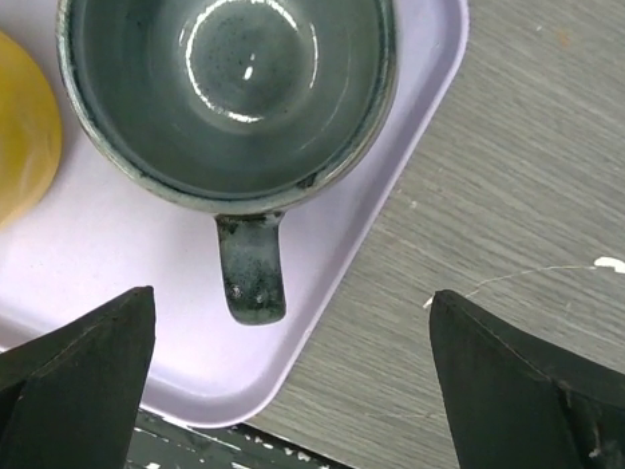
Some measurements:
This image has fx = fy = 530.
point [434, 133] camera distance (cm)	22.0
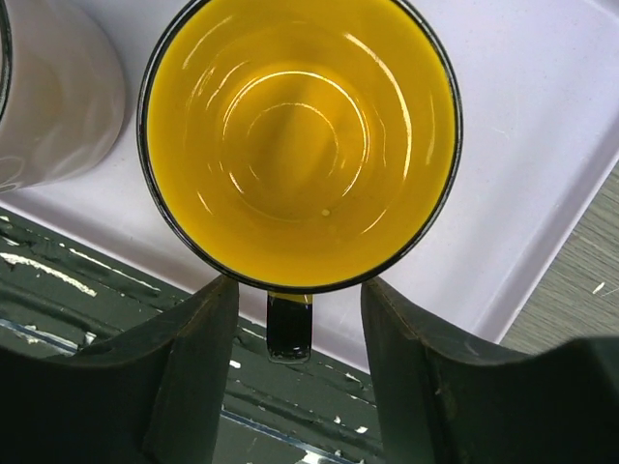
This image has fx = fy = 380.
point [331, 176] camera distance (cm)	16.5
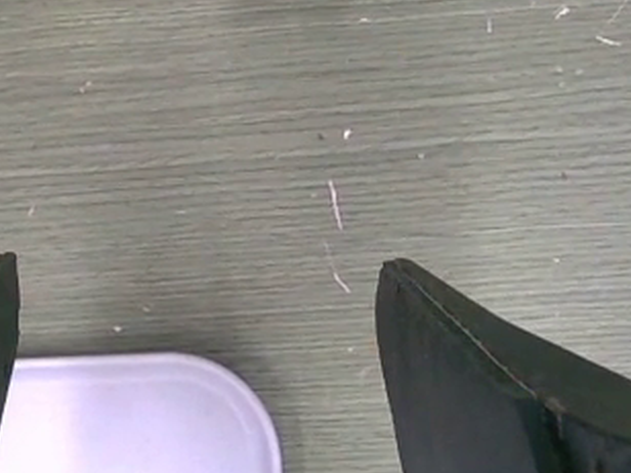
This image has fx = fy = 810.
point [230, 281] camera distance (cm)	27.4
